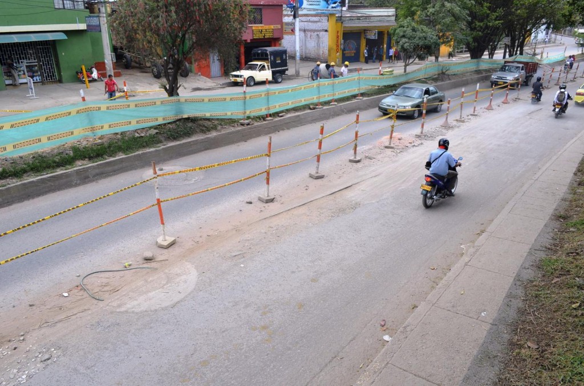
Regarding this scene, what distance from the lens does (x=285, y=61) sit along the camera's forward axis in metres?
31.9

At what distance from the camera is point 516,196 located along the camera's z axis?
1005cm

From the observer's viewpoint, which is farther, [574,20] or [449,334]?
[574,20]

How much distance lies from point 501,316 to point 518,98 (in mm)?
24085

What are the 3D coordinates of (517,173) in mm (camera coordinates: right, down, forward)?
(6585, -558, 12375)

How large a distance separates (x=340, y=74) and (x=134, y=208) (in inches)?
974

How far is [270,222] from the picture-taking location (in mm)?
9047

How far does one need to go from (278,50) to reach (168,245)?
26.1m

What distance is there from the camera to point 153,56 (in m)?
15.2

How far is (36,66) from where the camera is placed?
2512 cm

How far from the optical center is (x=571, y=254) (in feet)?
22.2

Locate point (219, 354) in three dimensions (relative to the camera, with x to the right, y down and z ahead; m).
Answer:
(-0.88, 1.98, 5.17)

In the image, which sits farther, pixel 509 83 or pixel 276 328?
pixel 509 83

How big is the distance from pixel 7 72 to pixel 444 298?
27.0 metres

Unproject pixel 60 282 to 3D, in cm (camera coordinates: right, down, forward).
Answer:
(-368, 143, 675)

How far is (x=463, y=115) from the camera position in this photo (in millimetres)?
20797

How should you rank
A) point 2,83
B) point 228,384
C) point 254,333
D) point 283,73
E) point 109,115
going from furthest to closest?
point 283,73
point 2,83
point 109,115
point 254,333
point 228,384

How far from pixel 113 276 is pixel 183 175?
5.51 metres

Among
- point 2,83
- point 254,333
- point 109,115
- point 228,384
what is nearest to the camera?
point 228,384

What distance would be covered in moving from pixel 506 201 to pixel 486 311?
18.1 feet

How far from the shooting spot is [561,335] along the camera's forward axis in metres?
4.93

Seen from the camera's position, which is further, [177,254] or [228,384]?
[177,254]

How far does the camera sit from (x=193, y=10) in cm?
1295
